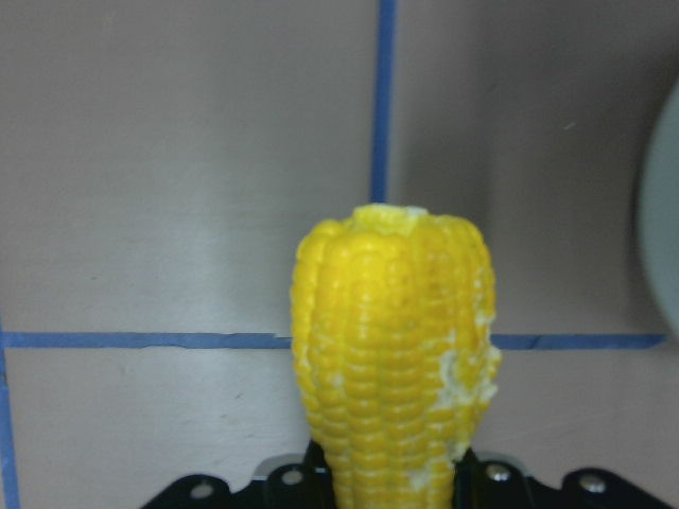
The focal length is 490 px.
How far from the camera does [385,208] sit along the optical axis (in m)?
0.13

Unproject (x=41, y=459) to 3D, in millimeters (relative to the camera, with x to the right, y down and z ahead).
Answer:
(-198, 134, 323)

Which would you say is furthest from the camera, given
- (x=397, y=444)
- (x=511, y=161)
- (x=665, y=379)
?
(x=665, y=379)

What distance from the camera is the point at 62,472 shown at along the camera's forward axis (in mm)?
324

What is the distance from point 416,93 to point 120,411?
0.27 metres

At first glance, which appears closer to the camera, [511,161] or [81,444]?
[511,161]

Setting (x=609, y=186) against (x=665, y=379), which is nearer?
(x=609, y=186)

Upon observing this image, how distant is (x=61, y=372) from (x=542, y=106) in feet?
1.11

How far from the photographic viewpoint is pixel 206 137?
0.943 feet

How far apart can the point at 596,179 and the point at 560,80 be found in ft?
0.20

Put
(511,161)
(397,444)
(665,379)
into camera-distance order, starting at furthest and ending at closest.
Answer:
(665,379), (511,161), (397,444)

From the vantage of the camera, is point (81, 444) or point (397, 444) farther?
point (81, 444)

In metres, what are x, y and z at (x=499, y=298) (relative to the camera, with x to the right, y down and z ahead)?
(0.098, 0.026, 0.306)

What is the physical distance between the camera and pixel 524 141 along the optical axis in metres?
0.29

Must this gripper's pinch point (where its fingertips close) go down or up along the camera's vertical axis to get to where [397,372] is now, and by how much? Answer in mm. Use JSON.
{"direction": "up", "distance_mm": 31}

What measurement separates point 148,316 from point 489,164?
228mm

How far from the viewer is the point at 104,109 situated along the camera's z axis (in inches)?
11.18

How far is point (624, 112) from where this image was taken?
0.29 metres

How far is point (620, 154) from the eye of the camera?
291 mm

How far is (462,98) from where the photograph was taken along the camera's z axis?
0.28 meters

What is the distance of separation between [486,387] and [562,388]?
0.23m

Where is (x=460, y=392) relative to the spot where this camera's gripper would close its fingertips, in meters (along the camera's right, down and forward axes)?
(0.016, -0.025, -0.044)

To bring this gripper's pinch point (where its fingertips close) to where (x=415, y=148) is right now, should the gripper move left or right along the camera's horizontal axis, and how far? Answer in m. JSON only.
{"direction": "right", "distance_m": 0.030}

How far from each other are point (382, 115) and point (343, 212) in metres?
0.06

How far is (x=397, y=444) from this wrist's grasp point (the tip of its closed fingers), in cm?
4.8

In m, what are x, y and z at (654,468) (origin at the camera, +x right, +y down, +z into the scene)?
(0.209, 0.142, 0.328)

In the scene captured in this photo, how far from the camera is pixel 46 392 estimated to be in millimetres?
314
